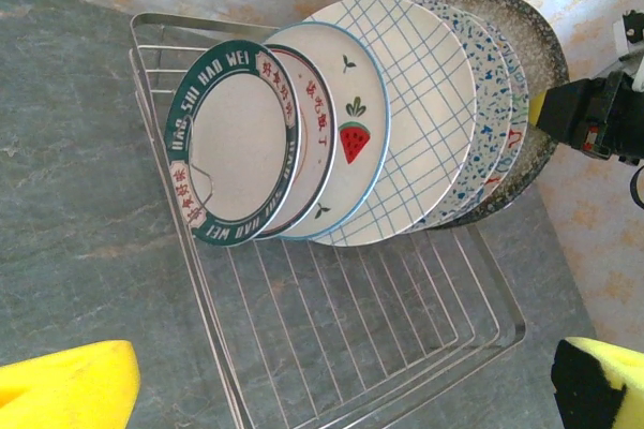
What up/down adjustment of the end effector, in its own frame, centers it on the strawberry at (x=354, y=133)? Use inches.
Down: 1.4 in
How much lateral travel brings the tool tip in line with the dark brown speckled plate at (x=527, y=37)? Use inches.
Right: 7.1 in
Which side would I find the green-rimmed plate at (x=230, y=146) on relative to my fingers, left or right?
Left
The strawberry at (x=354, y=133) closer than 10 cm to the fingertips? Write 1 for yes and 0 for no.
0
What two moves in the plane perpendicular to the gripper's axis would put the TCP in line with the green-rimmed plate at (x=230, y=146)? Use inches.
Left: 4.0 in / down: 1.8 in
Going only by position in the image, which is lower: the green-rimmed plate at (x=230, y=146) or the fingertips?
The fingertips
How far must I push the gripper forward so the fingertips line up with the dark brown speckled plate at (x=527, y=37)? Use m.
Approx. 0.377 m
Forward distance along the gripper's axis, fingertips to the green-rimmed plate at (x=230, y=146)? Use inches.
Approx. 11.7 in
